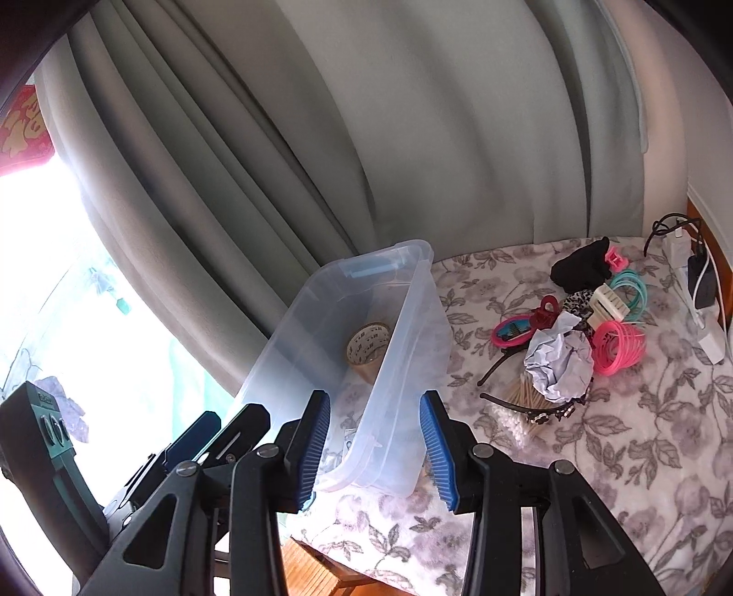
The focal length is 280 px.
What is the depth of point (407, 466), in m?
0.28
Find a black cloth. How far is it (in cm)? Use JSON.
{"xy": [584, 270], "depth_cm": 30.9}
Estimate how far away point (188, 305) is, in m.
0.29
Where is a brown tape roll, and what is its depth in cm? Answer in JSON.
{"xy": [367, 344], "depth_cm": 47.8}
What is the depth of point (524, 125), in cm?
27.0
